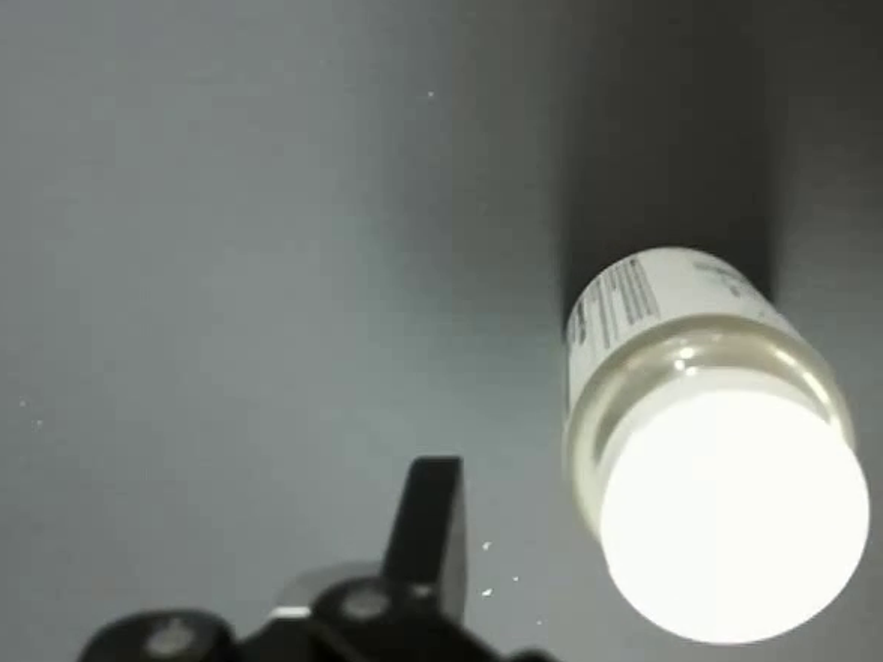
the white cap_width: 4.0 centimeters
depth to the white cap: 16.6 centimeters
